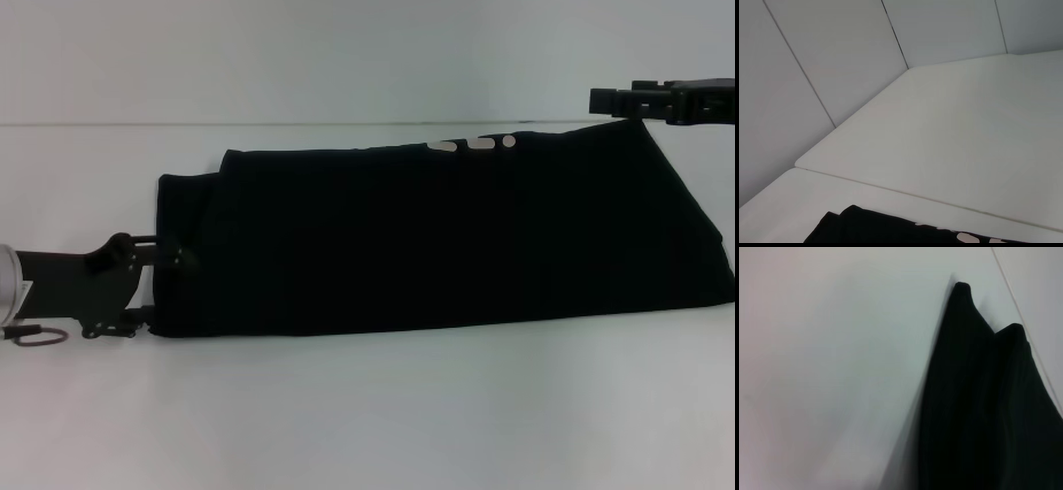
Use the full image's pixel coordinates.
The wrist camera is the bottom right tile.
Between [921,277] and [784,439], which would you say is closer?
[784,439]

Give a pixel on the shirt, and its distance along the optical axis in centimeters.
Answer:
(982,409), 24.1 centimeters

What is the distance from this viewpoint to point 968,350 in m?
0.265

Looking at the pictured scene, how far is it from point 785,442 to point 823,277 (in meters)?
0.084

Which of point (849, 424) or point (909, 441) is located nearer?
point (849, 424)

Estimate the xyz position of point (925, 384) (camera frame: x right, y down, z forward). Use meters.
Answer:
(0.020, 0.010, 0.225)

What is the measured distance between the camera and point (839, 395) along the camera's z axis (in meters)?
0.165

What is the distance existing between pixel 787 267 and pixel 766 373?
0.166ft

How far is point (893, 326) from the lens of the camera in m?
0.201

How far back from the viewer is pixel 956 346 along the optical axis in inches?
9.93

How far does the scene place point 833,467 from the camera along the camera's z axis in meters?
0.160

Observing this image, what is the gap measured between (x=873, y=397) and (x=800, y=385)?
0.161ft

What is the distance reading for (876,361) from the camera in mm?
187

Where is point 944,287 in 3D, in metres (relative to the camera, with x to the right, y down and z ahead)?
(0.038, -0.067, 0.250)

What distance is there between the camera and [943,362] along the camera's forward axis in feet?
0.780

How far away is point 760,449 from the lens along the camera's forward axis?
0.132 metres

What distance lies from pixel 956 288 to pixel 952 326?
0.034 m

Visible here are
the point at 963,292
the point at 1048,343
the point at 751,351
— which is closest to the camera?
the point at 751,351
